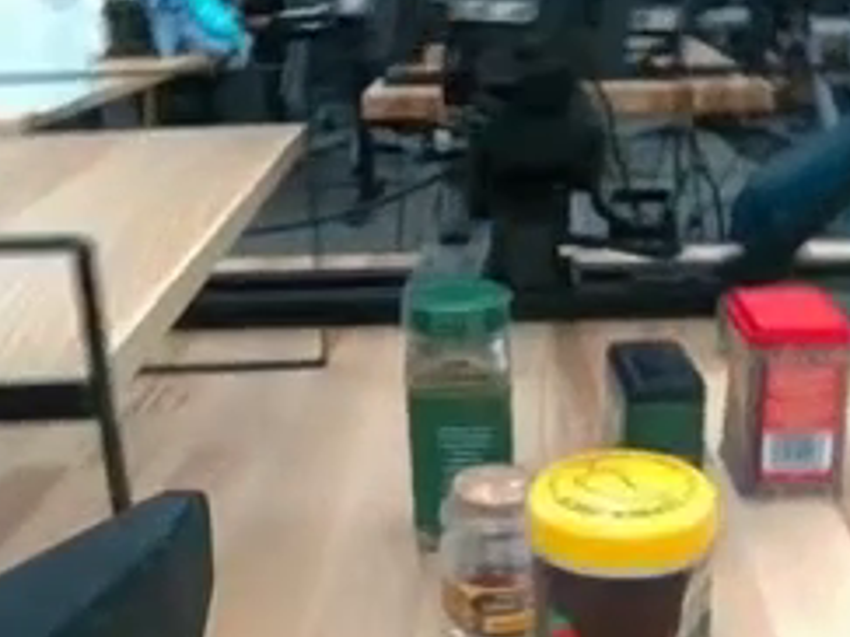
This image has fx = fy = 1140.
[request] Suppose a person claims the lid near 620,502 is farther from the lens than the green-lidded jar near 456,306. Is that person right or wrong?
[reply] wrong
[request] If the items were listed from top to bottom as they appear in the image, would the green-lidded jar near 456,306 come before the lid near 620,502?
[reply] yes
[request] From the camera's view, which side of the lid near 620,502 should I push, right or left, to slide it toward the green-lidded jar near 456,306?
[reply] right
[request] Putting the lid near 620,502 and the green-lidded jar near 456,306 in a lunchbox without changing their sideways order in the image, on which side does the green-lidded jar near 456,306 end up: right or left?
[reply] left
